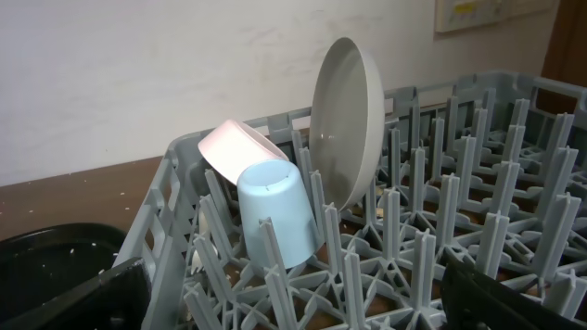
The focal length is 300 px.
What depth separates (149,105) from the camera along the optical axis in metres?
0.582

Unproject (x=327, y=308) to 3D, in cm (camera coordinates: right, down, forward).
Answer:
(2.9, 11.9, 25.0)

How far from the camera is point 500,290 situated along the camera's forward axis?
7.2cm

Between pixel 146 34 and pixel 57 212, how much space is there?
339 mm

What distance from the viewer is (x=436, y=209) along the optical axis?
0.343 metres

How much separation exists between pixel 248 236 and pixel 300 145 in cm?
18.1

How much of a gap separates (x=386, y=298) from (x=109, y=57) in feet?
1.915

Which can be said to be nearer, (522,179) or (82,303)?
(82,303)

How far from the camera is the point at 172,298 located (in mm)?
267

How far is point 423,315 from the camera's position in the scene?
228mm

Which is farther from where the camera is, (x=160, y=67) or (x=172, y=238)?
(x=160, y=67)

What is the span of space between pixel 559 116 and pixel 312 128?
0.928ft

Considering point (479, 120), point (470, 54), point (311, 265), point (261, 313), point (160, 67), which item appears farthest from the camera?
point (470, 54)

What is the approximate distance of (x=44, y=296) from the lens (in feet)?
1.087

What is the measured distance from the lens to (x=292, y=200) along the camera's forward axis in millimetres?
261

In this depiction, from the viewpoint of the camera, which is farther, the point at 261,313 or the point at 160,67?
the point at 160,67

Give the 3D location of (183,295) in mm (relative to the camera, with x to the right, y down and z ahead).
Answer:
(-107, 126, 289)

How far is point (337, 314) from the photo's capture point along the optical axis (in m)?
0.246

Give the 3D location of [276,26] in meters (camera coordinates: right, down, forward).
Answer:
(-0.030, -0.248, 0.537)

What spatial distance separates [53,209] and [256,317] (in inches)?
18.16

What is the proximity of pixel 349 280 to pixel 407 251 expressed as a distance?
0.107 meters

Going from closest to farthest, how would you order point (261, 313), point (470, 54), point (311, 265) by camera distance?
point (261, 313) → point (311, 265) → point (470, 54)

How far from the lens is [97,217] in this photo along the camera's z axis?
462mm
